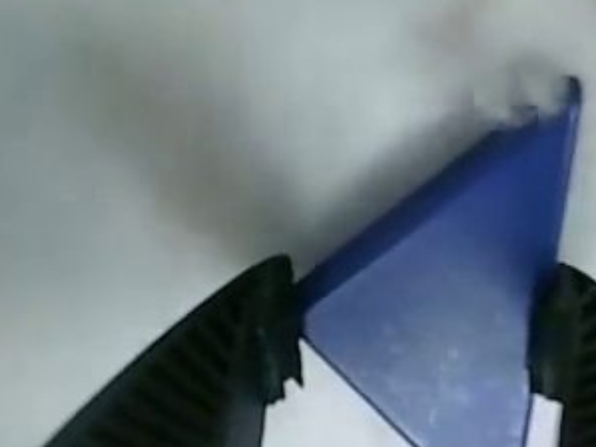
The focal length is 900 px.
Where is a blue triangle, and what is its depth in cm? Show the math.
Position in the image: (421, 308)
Edge pixels: (320, 267), (533, 302)
Size in the image = sqrt((533 - 320)**2 + (302 - 267)**2) = 216 px
True size ~ 3.1 cm
Depth = focal length * true size / size in the image = 900 * 3.1 / 216 = 12.9 cm
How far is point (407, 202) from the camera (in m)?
0.13
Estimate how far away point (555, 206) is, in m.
0.13
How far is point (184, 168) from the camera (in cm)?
13.1
